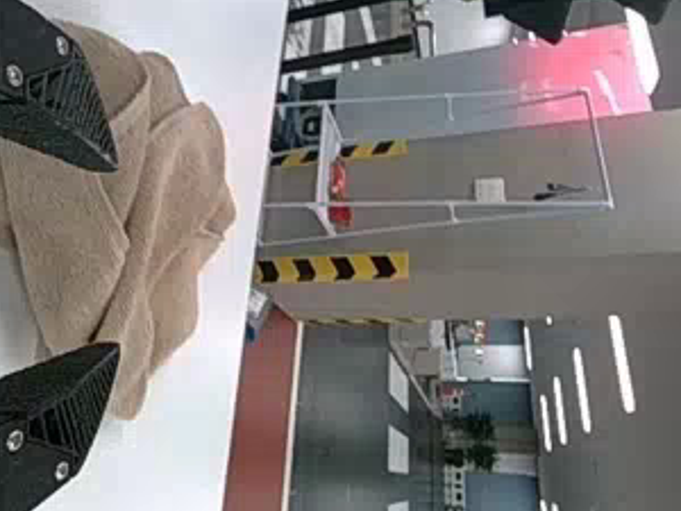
Work out how far the point at [284, 110] is from the camera's viewpoint. Tell me briefly.
Approximately 2.71 m.
how far apart the point at [520, 17] and the point at [670, 35]
Tell me briefly.
Estimated: 3.35 m.
What depth would a depth sensor at the camera report for the point at [300, 132]? Tell me briefly.
I'd say 2.70 m.
